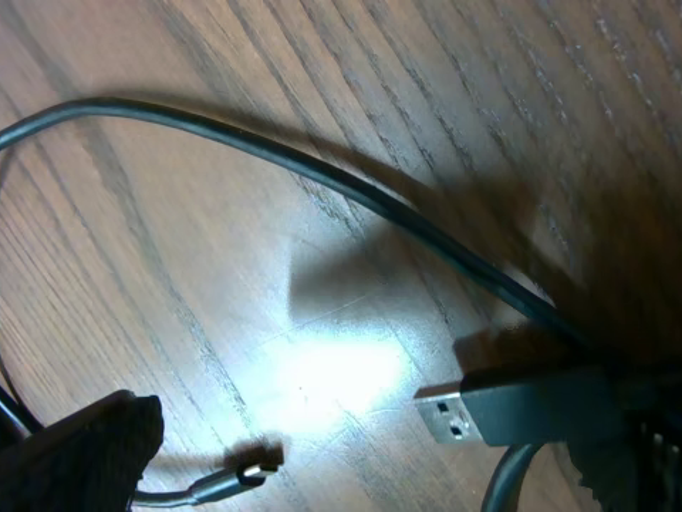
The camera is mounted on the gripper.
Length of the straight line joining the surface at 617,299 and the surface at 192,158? About 10.6 cm, straight-line.
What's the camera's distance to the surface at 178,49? That's 11.6 cm.
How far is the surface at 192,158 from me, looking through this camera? Looks like 12.4 cm.
